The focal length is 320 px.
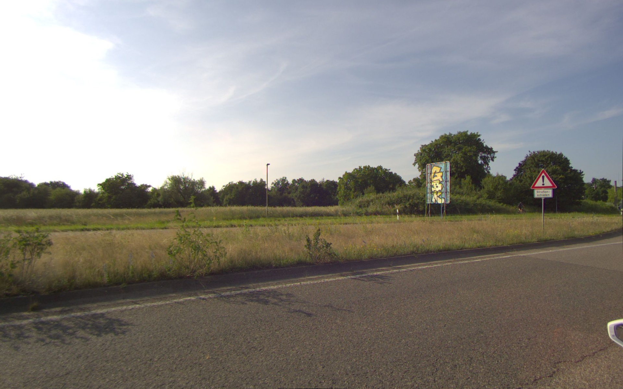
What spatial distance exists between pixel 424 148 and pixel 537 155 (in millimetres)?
20714

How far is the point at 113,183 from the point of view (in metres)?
72.0

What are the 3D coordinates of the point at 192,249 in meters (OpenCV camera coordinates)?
(-2.19, 0.91, 5.74)

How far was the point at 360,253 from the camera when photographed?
7.04m

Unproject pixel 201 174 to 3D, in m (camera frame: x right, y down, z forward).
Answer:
(-25.89, -4.98, 73.64)

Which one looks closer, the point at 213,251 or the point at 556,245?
the point at 213,251

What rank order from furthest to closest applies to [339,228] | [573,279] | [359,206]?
[359,206], [339,228], [573,279]

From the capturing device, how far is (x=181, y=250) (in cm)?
539

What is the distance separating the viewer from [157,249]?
18.6ft

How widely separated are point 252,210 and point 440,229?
2202 cm

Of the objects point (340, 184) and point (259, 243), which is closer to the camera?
point (259, 243)

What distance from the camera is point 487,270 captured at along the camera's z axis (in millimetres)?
6459

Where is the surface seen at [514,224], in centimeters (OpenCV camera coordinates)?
(751, 101, 1197)

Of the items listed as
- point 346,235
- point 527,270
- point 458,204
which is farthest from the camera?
point 458,204

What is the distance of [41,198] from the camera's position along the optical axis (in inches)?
2950

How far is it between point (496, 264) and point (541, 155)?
6021 centimetres

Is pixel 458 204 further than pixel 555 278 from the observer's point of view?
Yes

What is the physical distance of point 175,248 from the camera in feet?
19.7

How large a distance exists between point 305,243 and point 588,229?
13.6 m

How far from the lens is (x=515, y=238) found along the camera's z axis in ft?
33.5

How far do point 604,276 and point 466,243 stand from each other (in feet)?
10.2

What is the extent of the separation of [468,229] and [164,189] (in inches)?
2777

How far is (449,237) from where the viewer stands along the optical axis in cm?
926
